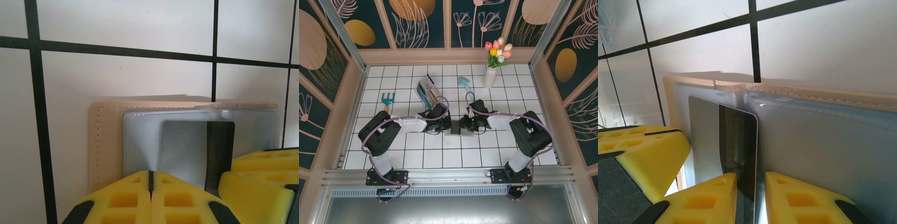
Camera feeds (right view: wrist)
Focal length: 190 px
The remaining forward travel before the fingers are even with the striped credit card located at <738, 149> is 0.4in.
